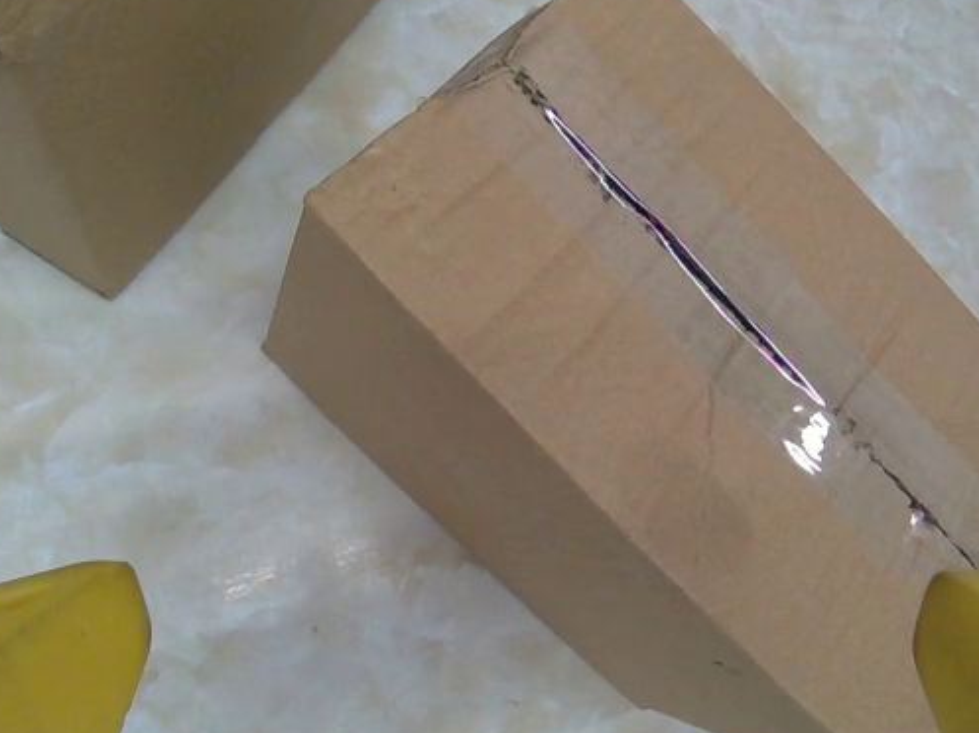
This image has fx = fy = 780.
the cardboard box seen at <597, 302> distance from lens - 20 centimeters.
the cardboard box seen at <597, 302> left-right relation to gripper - Right.
